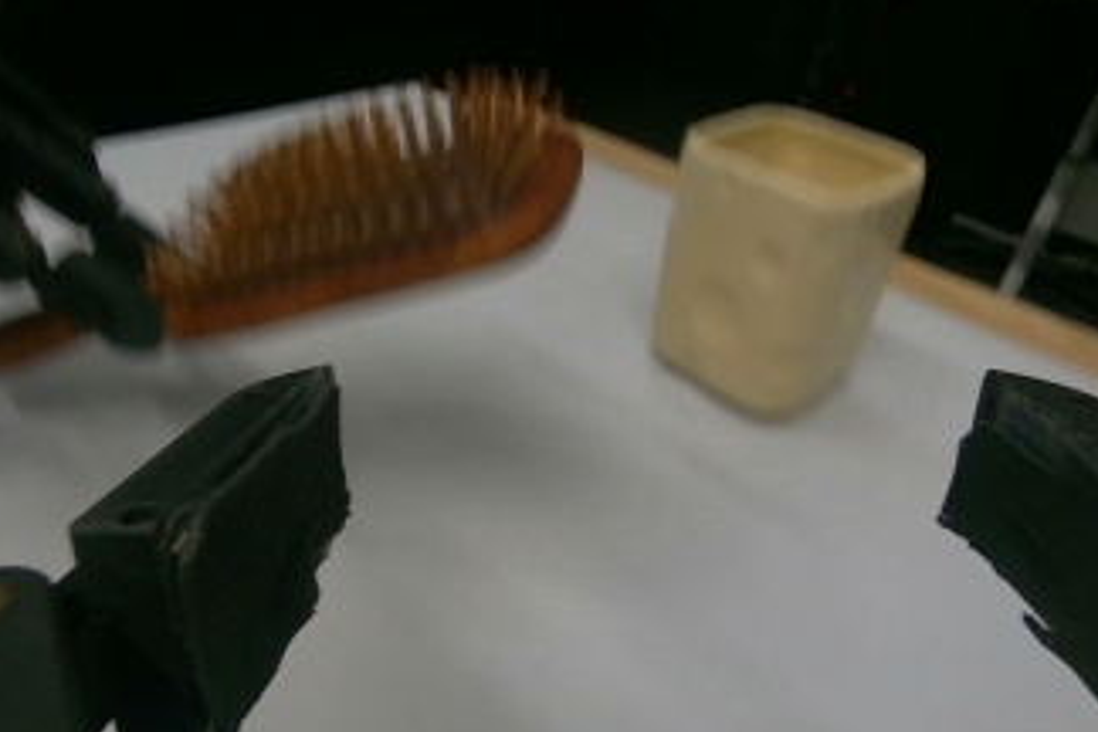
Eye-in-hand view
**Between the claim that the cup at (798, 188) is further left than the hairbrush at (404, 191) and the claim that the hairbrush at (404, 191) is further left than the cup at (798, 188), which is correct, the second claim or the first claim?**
the second claim

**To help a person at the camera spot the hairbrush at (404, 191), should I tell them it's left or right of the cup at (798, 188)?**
left

